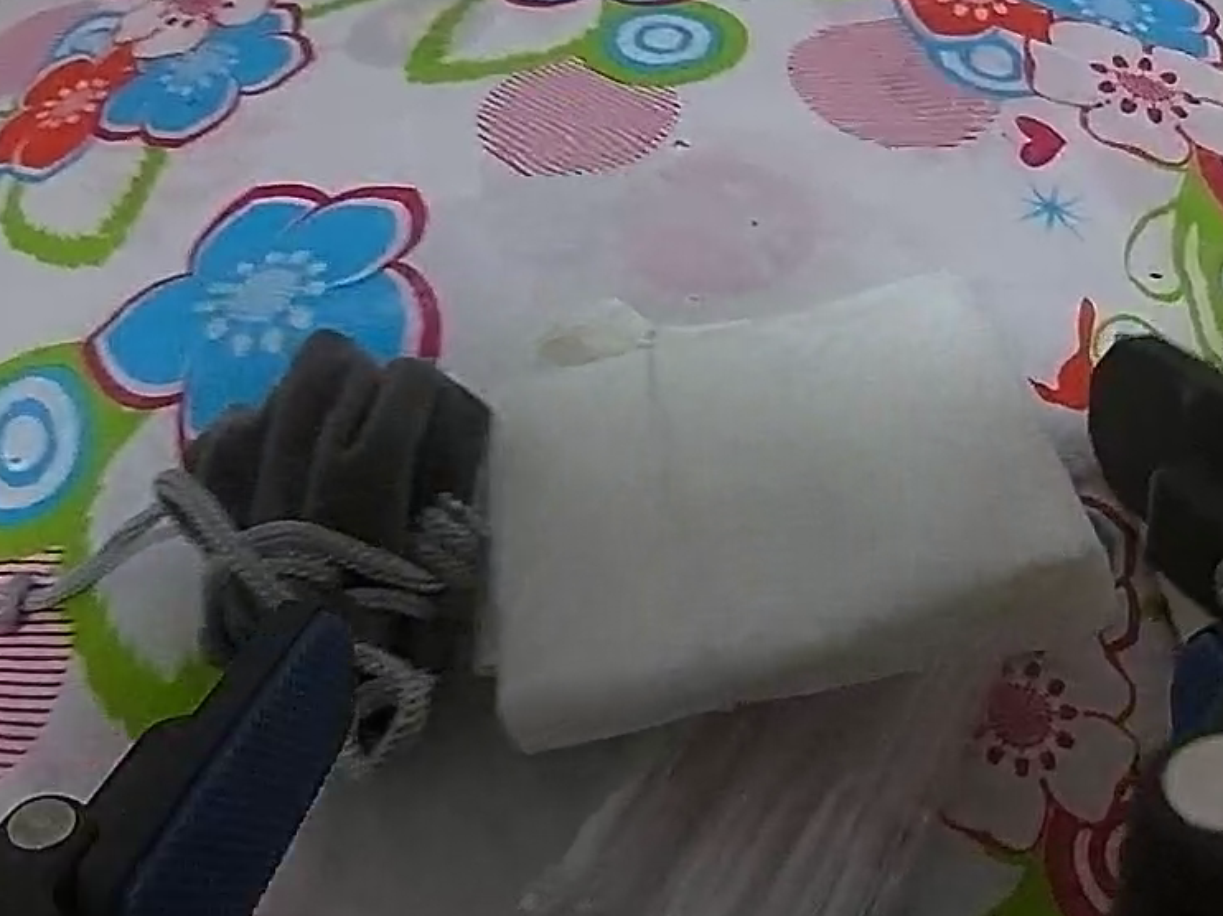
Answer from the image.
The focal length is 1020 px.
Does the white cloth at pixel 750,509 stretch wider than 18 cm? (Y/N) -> N
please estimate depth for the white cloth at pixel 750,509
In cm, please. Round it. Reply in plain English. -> 14 cm, roughly.
